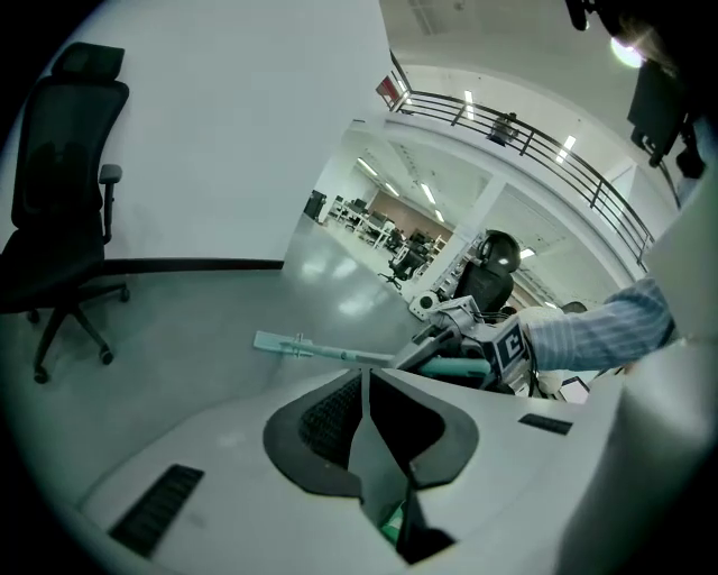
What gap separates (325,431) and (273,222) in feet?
3.916

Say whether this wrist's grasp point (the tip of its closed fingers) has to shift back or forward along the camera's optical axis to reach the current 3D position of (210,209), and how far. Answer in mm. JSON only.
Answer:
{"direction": "forward", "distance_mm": 544}

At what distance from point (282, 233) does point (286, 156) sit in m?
0.508

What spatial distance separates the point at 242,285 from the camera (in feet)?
2.977

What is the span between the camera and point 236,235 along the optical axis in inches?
33.74

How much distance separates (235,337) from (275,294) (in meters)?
0.407

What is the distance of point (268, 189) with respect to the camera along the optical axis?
83.8 centimetres

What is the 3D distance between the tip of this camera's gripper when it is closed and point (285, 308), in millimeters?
983

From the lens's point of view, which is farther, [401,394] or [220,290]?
[220,290]

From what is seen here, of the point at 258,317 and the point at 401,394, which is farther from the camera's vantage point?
the point at 258,317

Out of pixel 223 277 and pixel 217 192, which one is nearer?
pixel 217 192

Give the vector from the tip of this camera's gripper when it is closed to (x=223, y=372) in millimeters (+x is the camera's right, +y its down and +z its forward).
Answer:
(-530, 271, 419)

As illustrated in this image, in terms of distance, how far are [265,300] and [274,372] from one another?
0.447m

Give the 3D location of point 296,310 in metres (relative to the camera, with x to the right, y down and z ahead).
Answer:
(-0.373, 0.128, 1.027)

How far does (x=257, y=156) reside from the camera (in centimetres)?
66.7

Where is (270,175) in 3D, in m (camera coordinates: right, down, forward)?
(-0.483, -0.651, 0.794)

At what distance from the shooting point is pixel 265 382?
1.986 ft

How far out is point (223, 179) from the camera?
2.021ft

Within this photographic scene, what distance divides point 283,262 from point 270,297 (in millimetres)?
379

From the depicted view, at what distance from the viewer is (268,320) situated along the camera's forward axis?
0.848m

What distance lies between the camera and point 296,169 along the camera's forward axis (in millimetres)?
877

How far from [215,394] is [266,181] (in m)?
1.056

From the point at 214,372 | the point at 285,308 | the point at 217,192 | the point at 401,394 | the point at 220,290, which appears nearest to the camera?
the point at 401,394

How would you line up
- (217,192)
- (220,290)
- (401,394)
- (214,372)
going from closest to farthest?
(401,394) → (214,372) → (217,192) → (220,290)

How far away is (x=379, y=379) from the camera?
0.096 meters

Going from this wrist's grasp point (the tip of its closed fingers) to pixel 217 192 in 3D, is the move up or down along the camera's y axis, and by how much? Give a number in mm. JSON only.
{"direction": "up", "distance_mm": 540}

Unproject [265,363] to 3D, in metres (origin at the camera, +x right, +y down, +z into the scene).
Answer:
(-0.403, 0.325, 0.666)
